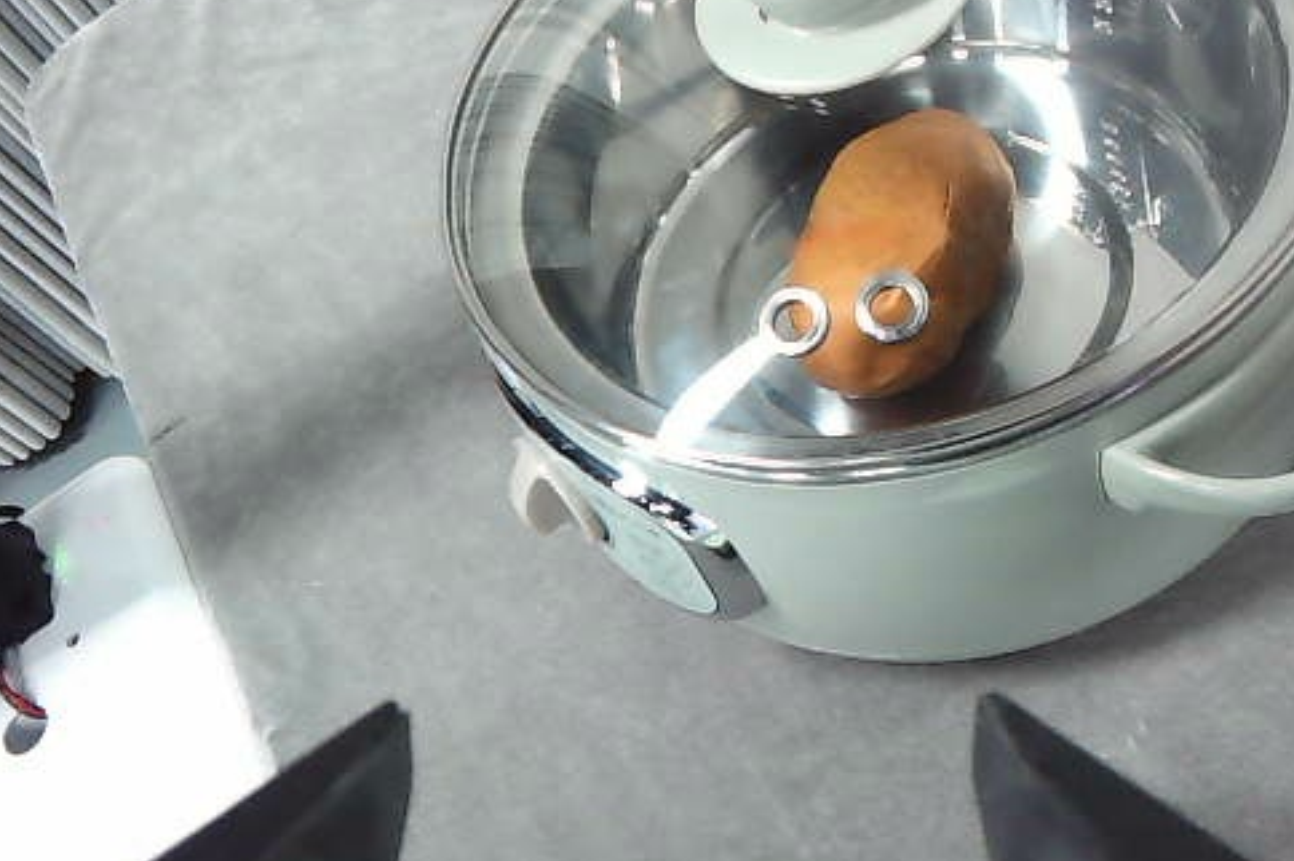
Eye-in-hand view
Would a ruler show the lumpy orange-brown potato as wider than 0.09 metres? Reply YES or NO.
NO
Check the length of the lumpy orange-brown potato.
Maybe 0.088 metres.
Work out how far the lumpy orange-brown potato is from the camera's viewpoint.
The lumpy orange-brown potato sits about 0.338 metres away.
